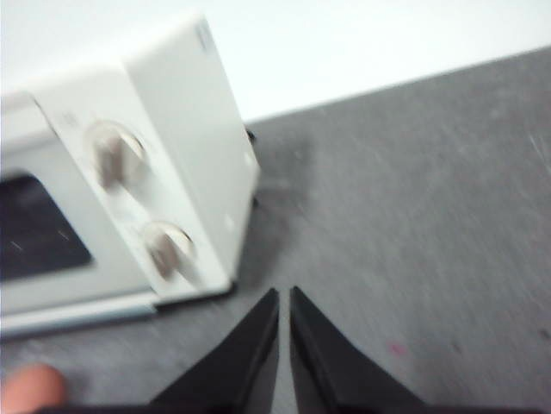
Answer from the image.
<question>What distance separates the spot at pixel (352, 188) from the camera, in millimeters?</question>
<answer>434mm</answer>
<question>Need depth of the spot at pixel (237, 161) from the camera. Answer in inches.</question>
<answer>15.1in</answer>
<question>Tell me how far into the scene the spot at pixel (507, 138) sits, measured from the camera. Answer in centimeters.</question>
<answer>43.2cm</answer>
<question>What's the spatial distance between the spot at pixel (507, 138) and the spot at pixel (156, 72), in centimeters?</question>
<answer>37.6cm</answer>
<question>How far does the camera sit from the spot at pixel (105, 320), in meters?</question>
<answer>0.346m</answer>
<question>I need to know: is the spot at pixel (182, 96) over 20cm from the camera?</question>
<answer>yes</answer>
